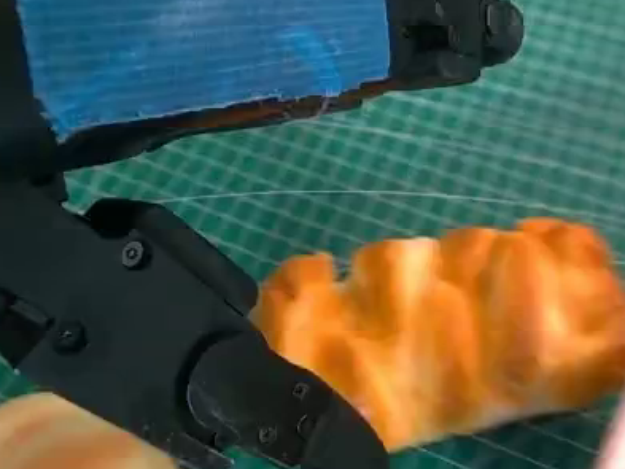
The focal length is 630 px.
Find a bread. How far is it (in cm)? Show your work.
Pixel: (471, 329)
Edges: (427, 239), (472, 431)
Size in the image = √((472 − 427)² + (431 − 239)²) = 197 px
Real size ≈ 5.5 cm
Depth = focal length × real size / size in the image = 630 × 5.5 / 197 = 17.6 cm
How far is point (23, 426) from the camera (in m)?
0.16
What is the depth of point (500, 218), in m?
0.23
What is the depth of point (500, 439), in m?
0.19
